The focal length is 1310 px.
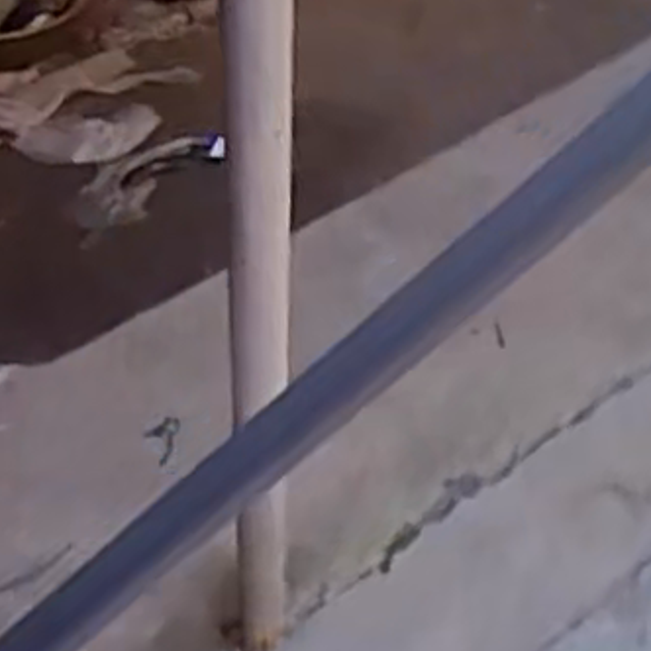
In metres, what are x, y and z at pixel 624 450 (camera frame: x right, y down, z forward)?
(0.449, 0.186, 1.973)

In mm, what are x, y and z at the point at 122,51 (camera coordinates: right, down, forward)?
(-392, -529, 2522)

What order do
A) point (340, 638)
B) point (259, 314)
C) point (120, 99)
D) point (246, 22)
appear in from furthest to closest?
1. point (120, 99)
2. point (340, 638)
3. point (259, 314)
4. point (246, 22)

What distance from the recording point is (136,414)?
6.501 feet

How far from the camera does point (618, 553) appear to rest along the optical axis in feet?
6.187

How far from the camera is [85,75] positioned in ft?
8.227

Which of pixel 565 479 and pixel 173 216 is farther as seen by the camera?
pixel 173 216

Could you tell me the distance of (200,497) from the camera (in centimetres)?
68.7

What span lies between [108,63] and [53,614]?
1.930m

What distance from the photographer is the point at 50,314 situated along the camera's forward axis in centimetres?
225.0

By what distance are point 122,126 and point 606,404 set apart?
1016 millimetres

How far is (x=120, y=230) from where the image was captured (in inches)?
90.37

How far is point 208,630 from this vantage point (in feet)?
5.656

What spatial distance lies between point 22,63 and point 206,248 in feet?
1.849

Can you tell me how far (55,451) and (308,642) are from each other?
48.7 cm

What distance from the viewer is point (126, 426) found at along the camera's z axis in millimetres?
1977

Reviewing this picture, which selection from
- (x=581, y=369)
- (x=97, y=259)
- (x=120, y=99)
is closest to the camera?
(x=581, y=369)

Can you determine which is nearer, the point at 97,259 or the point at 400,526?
the point at 400,526

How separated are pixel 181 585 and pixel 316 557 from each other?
18.6 cm

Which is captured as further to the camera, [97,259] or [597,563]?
[97,259]

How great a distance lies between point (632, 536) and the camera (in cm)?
190.3

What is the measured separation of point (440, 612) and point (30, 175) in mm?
1097

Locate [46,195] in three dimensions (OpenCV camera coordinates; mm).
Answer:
(-493, -231, 2331)
